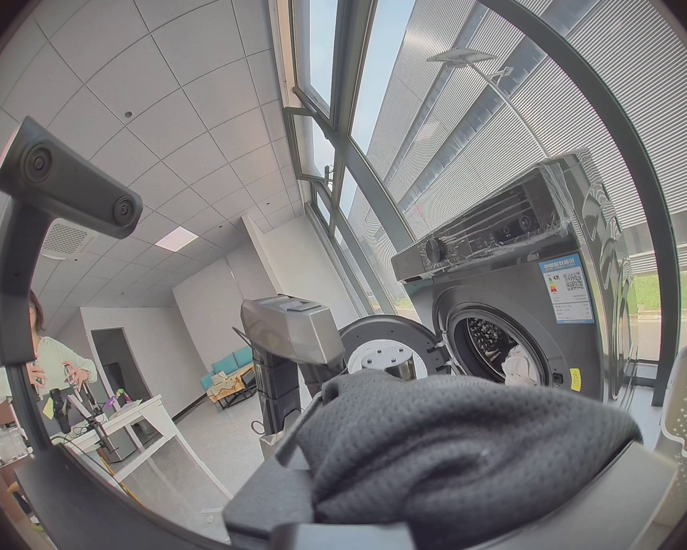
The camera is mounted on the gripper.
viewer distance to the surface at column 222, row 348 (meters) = 4.44
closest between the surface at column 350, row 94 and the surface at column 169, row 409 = surface at column 350, row 94
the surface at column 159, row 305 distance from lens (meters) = 4.76
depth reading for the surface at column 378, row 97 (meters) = 1.10
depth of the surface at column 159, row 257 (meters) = 3.11
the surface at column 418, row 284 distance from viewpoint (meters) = 0.62
